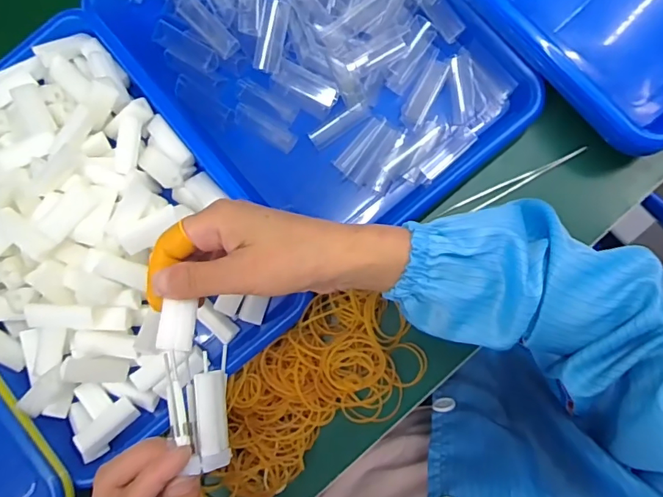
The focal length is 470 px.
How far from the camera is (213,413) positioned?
0.276 m

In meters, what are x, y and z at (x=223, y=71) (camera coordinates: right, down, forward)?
(-0.093, -0.152, 0.405)

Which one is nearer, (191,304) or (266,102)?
(191,304)

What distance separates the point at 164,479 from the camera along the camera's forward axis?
0.257 meters

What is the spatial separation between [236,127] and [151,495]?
27.3cm

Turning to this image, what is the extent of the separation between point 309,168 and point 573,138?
0.717 ft

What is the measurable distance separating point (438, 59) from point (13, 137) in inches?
13.75

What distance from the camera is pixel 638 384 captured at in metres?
0.273

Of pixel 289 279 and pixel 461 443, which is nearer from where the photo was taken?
pixel 289 279

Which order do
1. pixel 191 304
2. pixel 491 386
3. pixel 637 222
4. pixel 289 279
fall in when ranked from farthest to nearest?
pixel 637 222 > pixel 491 386 > pixel 191 304 > pixel 289 279

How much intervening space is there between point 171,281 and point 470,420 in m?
0.257

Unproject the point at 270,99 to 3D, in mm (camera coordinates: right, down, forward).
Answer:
(-51, -125, 397)

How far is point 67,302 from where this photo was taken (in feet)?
1.186

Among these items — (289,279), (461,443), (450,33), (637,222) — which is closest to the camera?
(289,279)

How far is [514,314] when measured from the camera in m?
0.277

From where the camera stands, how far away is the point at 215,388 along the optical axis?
27.9cm

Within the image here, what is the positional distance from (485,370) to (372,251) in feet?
0.874

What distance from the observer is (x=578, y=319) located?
277 millimetres

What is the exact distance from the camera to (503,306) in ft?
0.923

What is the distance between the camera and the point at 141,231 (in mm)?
361

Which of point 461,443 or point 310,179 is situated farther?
point 310,179

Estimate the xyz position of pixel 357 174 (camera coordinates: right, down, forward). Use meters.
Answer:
(0.021, -0.060, 0.388)

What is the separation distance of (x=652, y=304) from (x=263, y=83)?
31.9 centimetres
